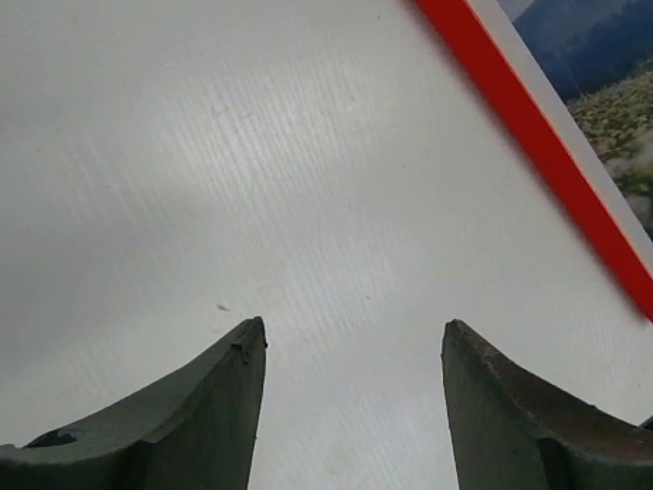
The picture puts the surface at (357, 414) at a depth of 363 mm.
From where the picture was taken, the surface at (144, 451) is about 69 mm away.
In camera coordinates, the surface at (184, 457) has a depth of 82 mm.
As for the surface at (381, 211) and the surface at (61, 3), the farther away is the surface at (381, 211).
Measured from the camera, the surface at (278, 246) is 318 mm away.
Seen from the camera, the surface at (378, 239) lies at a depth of 341 mm.
